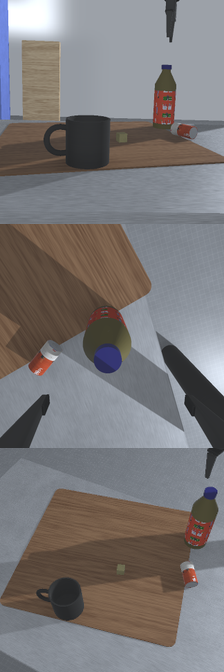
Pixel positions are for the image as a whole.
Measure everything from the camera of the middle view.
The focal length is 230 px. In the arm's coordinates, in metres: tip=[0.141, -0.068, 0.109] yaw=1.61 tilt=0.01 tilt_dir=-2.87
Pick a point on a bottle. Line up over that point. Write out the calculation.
Bottle: pixel (106, 338)
Spot straight below the gripper: (113, 363)
Offset right in the picture ~ -0.007 m
Offset up in the picture ~ 0.019 m
Picture right, in the arm's axes = (cos(yaw), sin(yaw)) = (cos(1.61), sin(1.61)) = (-0.039, 0.999)
Picture up, in the arm's axes = (-sin(yaw), cos(yaw)) = (-0.999, -0.039)
Move = offset right * picture right + offset up * picture up = -0.007 * (-0.039, 0.999) + 0.019 * (-0.999, -0.039) = (-0.019, -0.008) m
New position = tip + move = (0.141, -0.068) + (-0.019, -0.008) = (0.122, -0.076) m
Distance to move = sqrt((-0.019)**2 + (-0.008)**2) = 0.021 m
Lined up before the move (within 0.02 m)? 0.021 >= 0.02, so no
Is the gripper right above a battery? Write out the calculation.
Battery: pixel (44, 357)
Spot straight below the gripper: (113, 363)
Offset right in the picture ~ -0.114 m
Offset up in the picture ~ -0.054 m (as if seen from straight overhead; perspective puts the point's pixel above the landing spot)
Picture right, in the arm's axes = (cos(yaw), sin(yaw)) = (cos(1.61), sin(1.61)) = (-0.039, 0.999)
Picture up, in the arm's axes = (-sin(yaw), cos(yaw)) = (-0.999, -0.039)
Move = offset right * picture right + offset up * picture up = -0.114 * (-0.039, 0.999) + (-0.054) * (-0.999, -0.039) = (0.058, -0.112) m
New position = tip + move = (0.141, -0.068) + (0.058, -0.112) = (0.199, -0.180) m
Distance to move = sqrt(0.058**2 + (-0.112)**2) = 0.126 m
Lined up (within 0.02 m)? 0.126 >= 0.02, so no
